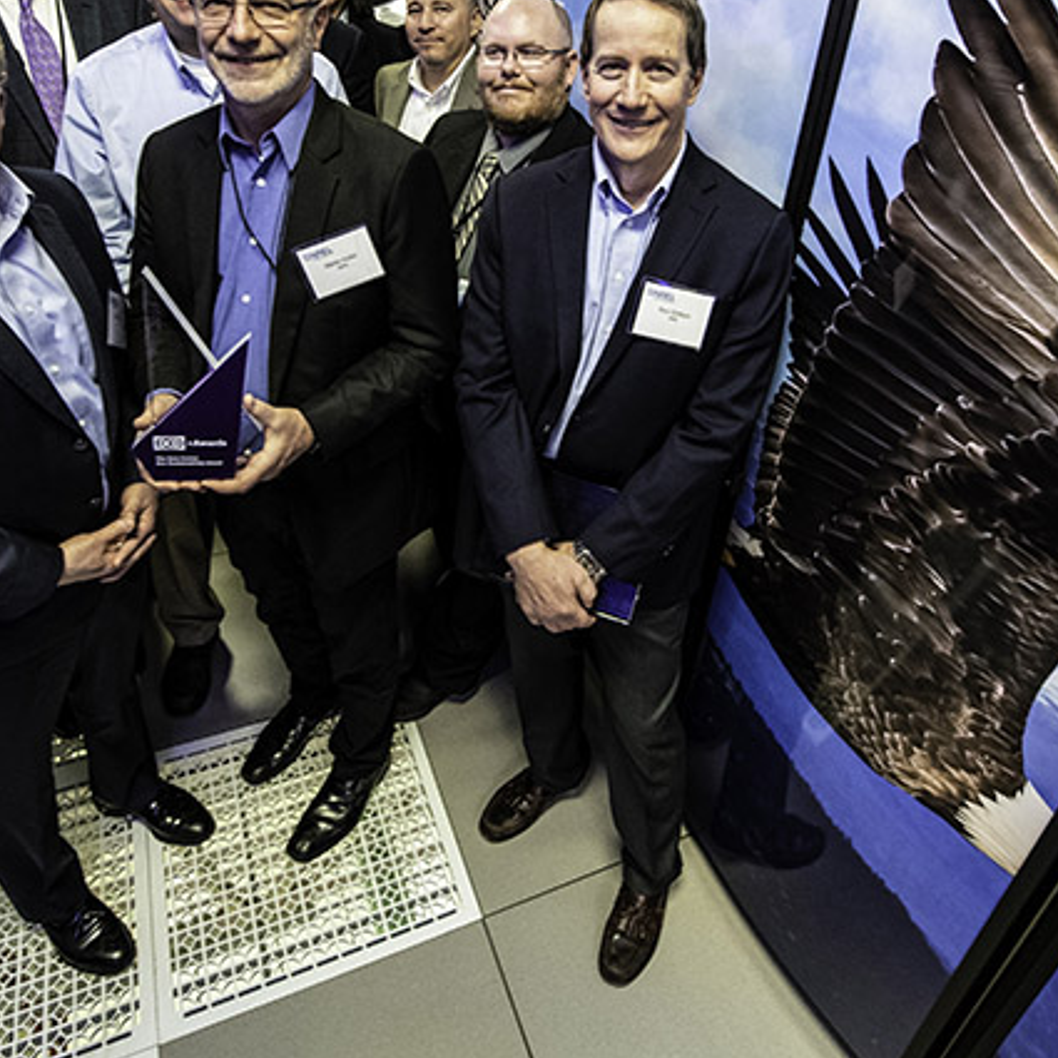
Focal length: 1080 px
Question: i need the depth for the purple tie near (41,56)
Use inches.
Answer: 71.3 in

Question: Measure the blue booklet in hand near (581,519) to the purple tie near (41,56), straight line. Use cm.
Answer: 126.6 cm

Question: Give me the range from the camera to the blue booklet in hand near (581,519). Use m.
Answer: 1.330 m

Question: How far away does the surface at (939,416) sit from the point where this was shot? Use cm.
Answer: 105.3 cm

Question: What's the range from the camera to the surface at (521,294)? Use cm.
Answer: 124.8 cm

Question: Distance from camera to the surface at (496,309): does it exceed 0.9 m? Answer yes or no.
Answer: yes

